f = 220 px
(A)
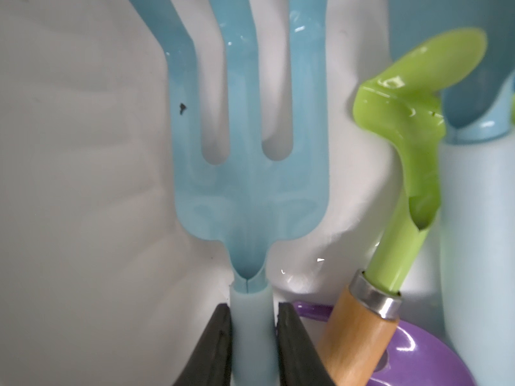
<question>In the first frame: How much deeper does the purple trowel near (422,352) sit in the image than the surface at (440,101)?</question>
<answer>From the camera, the purple trowel near (422,352) is more distant than the surface at (440,101) by 2.3 cm.</answer>
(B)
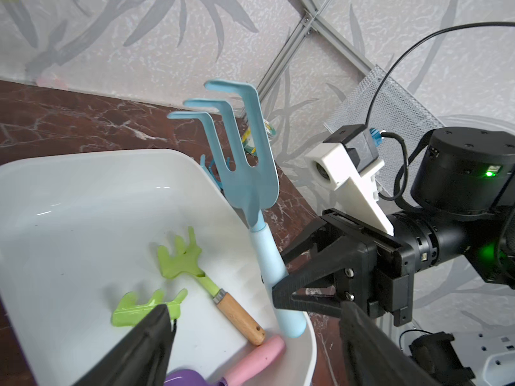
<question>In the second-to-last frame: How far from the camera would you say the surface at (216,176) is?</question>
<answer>The surface at (216,176) is at a depth of 9.5 cm.</answer>
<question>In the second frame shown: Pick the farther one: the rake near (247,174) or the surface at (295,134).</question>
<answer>Seen from the camera, of the rake near (247,174) and the surface at (295,134) the further one is the surface at (295,134).</answer>
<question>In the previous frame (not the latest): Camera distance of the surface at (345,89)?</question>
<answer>The surface at (345,89) has a depth from the camera of 8.6 cm.</answer>
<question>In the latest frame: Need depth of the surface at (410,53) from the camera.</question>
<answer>The distance between the lens and the surface at (410,53) is 57.9 cm.</answer>
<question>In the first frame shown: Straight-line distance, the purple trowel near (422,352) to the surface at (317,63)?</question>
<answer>The Euclidean distance from the purple trowel near (422,352) to the surface at (317,63) measures 12.4 cm.</answer>
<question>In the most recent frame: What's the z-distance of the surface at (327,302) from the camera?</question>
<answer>The distance from the camera to the surface at (327,302) is 18.2 cm.</answer>
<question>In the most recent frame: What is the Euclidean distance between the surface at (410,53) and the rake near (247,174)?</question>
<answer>The vector from the surface at (410,53) to the rake near (247,174) has a length of 67.5 cm.</answer>
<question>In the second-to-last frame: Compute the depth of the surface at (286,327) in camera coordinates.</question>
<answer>The surface at (286,327) is at a depth of 7.8 cm.</answer>
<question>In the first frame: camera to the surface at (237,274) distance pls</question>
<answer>In camera coordinates, the surface at (237,274) has a depth of 8.7 cm.</answer>
